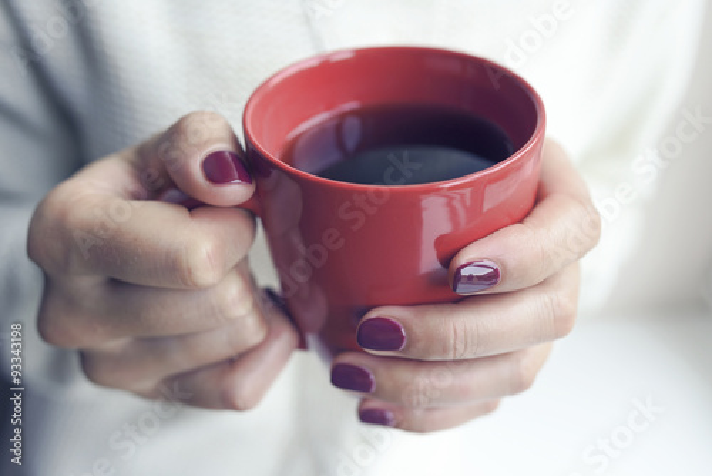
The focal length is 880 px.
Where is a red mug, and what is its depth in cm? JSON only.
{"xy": [380, 221], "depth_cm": 22.5}
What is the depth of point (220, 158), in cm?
24.7
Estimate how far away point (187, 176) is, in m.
0.249
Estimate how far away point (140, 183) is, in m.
0.289
